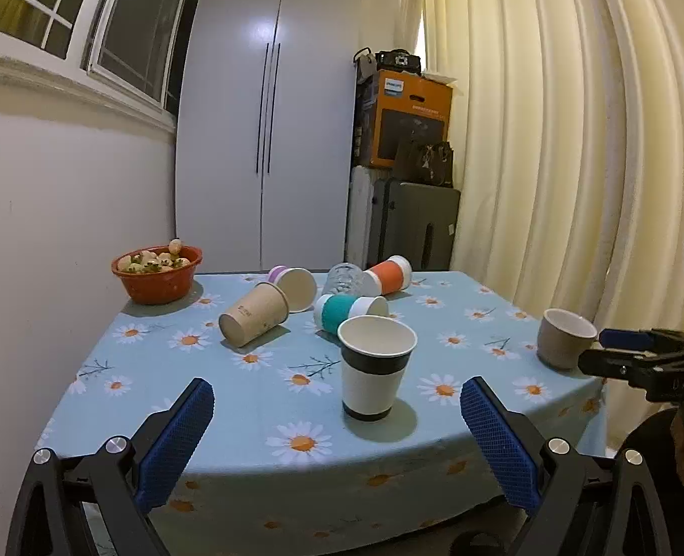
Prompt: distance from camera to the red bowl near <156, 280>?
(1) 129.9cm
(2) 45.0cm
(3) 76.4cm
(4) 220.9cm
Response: 2

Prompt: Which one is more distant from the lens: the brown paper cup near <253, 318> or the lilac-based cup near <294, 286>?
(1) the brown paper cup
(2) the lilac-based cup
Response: 2

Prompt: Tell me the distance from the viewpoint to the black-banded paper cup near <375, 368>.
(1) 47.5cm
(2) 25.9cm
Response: 2

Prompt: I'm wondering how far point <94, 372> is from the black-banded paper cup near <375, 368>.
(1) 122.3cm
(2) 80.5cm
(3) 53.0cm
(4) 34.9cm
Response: 4

